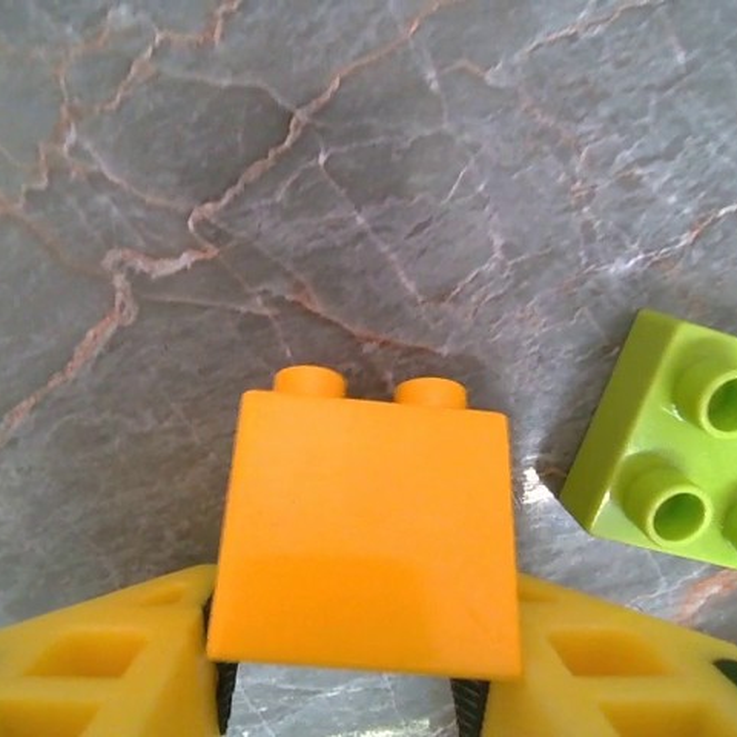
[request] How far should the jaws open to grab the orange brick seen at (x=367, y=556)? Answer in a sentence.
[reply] It's about 3.1 cm across.
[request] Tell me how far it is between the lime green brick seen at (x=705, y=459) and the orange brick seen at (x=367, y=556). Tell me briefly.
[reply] 4.9 cm
